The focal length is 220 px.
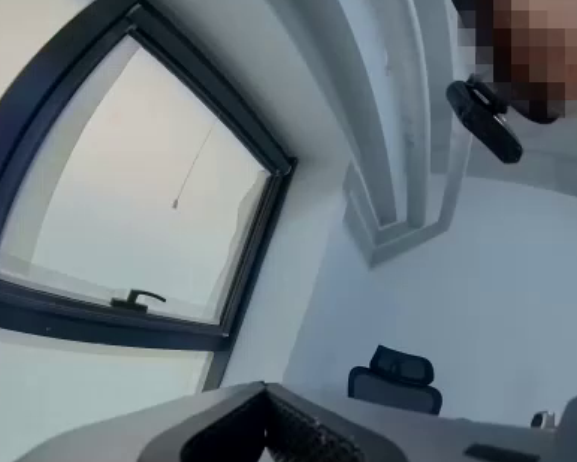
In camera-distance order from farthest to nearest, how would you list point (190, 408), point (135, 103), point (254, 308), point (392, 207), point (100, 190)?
point (392, 207)
point (254, 308)
point (135, 103)
point (100, 190)
point (190, 408)

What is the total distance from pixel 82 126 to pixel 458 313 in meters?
1.835

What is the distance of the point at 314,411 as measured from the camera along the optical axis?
67 mm

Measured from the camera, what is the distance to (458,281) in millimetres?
1230

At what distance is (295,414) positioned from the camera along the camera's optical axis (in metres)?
0.068

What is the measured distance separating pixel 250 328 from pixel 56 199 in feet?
2.523

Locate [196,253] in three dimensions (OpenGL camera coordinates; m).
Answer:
(-0.315, -0.072, -0.733)

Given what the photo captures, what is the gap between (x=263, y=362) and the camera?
74.9 centimetres

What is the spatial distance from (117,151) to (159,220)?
8.95 inches

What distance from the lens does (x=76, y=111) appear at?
0.390 metres

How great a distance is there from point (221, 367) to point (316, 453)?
0.885 m

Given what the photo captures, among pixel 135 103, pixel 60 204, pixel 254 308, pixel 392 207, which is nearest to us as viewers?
pixel 60 204

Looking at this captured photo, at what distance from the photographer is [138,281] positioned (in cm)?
56.3

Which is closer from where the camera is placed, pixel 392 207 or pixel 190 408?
pixel 190 408

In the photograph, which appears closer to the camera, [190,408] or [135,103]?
[190,408]

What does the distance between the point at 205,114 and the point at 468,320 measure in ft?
5.469

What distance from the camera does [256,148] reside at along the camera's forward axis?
87.4 centimetres

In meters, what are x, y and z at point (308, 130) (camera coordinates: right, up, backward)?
(0.086, 0.408, -0.907)

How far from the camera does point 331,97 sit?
0.700m

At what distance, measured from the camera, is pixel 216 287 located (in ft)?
2.680

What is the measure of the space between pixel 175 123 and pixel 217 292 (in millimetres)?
614

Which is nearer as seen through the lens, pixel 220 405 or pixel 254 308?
pixel 220 405

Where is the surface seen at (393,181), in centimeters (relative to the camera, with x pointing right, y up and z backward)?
(61.3, 29.7, -128.8)
